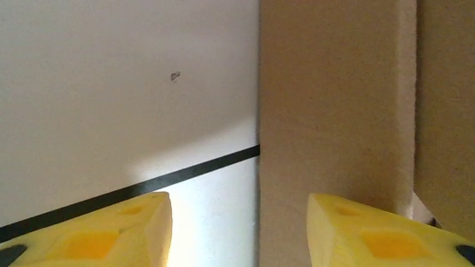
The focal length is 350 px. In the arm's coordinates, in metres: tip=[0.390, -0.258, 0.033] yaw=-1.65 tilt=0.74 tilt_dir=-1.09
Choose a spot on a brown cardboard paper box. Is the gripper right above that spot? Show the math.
Brown cardboard paper box: at (404, 13)
Going straight down, the gripper lands at: (196, 183)
Error right in the image ≈ 0.027 m
Error up in the image ≈ 0.051 m
Image right, in the arm's axes = (cos(yaw), sin(yaw)) = (cos(-1.65), sin(-1.65)) = (-0.079, -0.997)
Image up, in the arm's axes = (-sin(yaw), cos(yaw)) = (0.997, -0.079)
Move = error right × image right + error up × image up = 0.027 × (-0.079, -0.997) + 0.051 × (0.997, -0.079) = (0.049, -0.031) m
New position = tip + move = (0.390, -0.258) + (0.049, -0.031) = (0.439, -0.289) m
Distance to move = √(0.049² + (-0.031)²) = 0.058 m
Lined up (within 0.02 m)? 0.058 ≥ 0.02, so no
